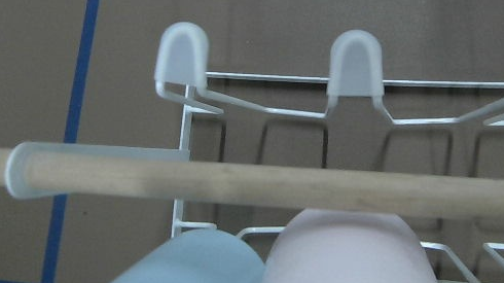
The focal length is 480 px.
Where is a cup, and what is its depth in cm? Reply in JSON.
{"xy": [347, 273], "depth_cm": 13.6}
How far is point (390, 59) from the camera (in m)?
0.337
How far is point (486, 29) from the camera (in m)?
0.333
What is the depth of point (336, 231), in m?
0.159
